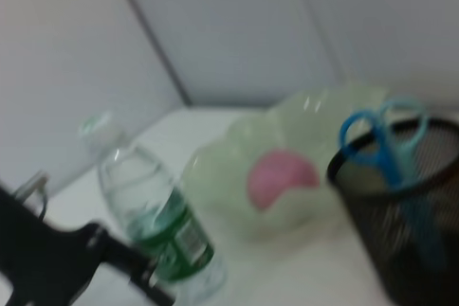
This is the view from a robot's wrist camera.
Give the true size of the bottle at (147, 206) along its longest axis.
A ruler laid along the bottle at (147, 206) would read about 17.9 centimeters.
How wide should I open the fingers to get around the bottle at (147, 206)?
Measured across, the bottle at (147, 206) comes to 5.4 centimeters.
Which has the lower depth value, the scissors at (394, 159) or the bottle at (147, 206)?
Comparing how far the scissors at (394, 159) and the bottle at (147, 206) are from the camera, the nearer is the scissors.
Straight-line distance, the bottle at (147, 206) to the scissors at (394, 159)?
Going straight from the bottle at (147, 206) to the scissors at (394, 159) covers 18.3 centimeters.
